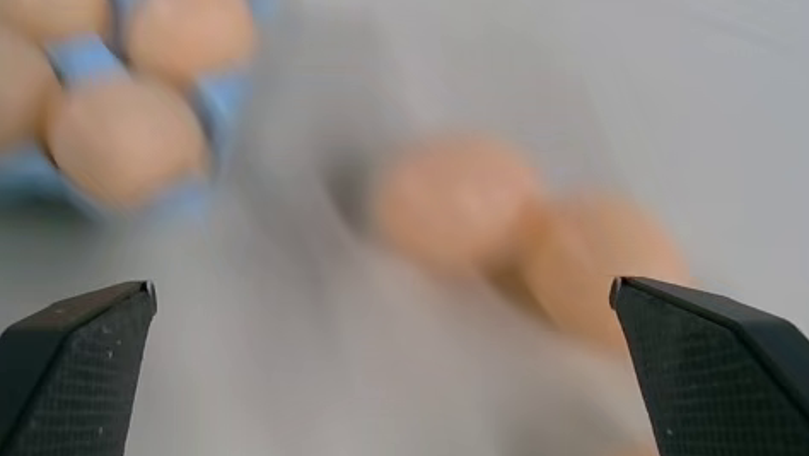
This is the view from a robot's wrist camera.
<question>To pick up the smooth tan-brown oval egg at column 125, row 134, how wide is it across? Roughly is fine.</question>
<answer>The smooth tan-brown oval egg at column 125, row 134 is roughly 0.04 m across.</answer>
